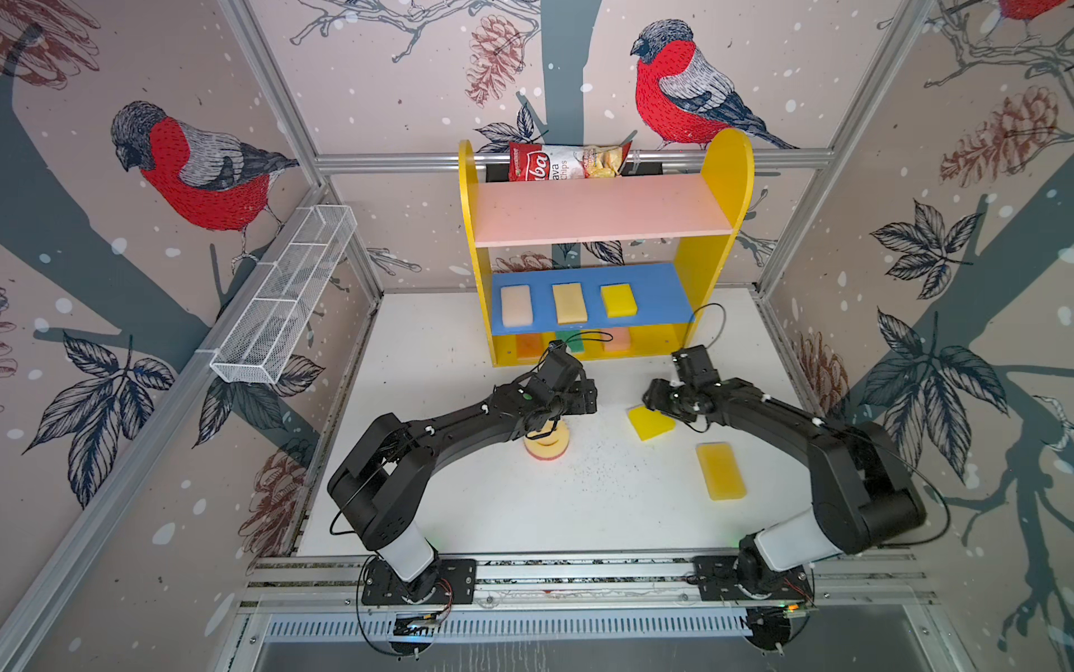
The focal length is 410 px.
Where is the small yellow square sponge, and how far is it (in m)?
(619, 299), 0.995 m
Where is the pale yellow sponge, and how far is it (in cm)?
(571, 307), 98.0 cm
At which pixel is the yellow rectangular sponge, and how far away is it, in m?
(721, 472), 0.871 m
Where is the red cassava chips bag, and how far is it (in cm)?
(527, 161), 87.9 cm
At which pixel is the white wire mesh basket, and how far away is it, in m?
(265, 338), 0.725 m
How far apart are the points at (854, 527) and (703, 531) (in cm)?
43.2
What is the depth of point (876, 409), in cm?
84.4
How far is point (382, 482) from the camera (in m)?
0.45
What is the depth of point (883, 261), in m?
0.81
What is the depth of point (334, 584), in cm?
75.7
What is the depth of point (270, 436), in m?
0.81
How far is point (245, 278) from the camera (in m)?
0.75
